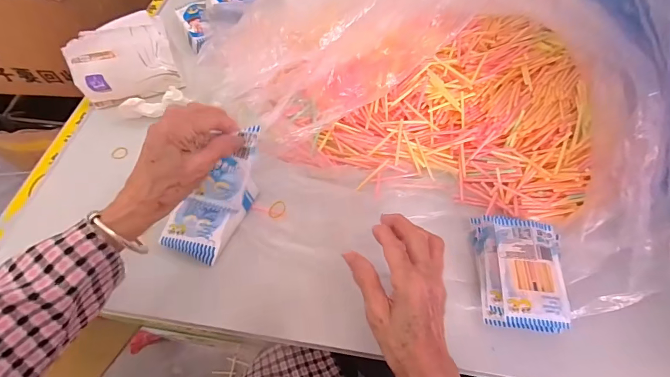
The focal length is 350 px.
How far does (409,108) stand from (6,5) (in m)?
0.72

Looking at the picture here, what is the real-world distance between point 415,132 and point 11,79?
87.2 centimetres

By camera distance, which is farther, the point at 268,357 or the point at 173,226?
the point at 268,357

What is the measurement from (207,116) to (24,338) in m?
0.22

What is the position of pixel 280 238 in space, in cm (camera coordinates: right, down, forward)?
(-6.4, 5.9, 40.8)

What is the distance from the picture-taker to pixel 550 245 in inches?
14.26

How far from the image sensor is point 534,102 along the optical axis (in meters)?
0.44

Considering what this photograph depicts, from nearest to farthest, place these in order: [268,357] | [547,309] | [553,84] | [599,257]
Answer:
[547,309] → [599,257] → [553,84] → [268,357]

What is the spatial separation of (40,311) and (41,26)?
0.64m

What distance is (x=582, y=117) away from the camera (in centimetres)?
41.7

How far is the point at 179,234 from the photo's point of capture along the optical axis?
1.254 feet

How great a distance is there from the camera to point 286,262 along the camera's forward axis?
406 millimetres

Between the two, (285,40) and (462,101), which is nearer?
(285,40)

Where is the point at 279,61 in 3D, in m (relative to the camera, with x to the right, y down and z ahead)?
(-0.061, -0.140, 0.383)

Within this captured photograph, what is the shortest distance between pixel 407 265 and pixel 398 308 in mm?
35

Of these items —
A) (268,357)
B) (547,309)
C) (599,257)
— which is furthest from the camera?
(268,357)

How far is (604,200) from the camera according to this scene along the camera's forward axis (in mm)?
371

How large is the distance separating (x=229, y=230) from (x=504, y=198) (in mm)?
323

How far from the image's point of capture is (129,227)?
287 mm

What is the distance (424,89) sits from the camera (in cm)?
45.8

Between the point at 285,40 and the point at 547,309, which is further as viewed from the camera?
the point at 285,40

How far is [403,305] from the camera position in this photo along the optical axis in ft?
0.89

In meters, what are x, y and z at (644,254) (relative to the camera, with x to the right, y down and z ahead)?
(0.302, 0.065, 0.339)
